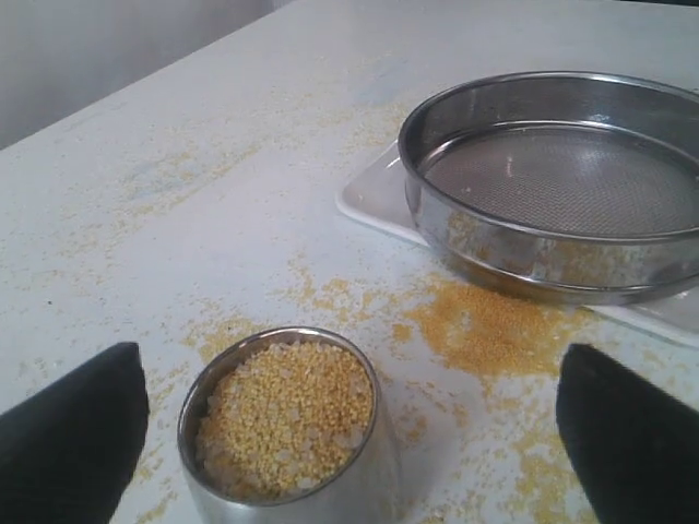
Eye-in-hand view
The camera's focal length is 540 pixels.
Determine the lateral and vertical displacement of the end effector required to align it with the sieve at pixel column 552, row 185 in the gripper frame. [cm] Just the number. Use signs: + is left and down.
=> (-14.2, 2.6)
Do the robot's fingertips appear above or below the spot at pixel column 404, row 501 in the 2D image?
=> above
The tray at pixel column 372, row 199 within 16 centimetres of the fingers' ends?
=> no
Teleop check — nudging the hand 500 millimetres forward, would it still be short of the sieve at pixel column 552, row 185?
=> no
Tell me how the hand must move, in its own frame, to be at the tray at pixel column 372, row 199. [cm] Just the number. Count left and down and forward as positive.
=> (-1.7, 3.9, 27.6)
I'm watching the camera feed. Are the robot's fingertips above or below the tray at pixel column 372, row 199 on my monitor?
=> below
